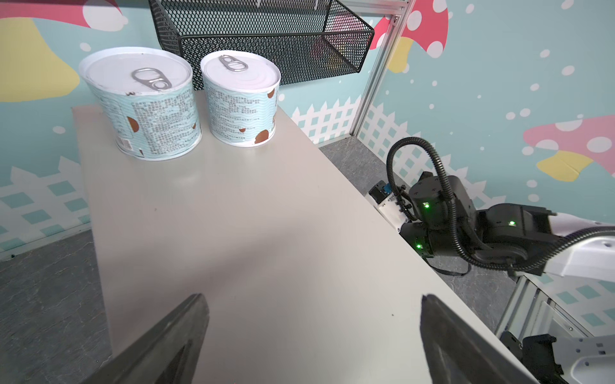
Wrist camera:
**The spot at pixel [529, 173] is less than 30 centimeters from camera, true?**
no

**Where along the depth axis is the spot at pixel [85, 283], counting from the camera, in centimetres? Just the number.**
41.8

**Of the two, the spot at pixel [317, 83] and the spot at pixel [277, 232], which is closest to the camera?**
spot at pixel [277, 232]

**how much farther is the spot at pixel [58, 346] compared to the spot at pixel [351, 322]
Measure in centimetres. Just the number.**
20.9

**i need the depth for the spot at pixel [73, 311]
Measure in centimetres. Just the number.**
38.9

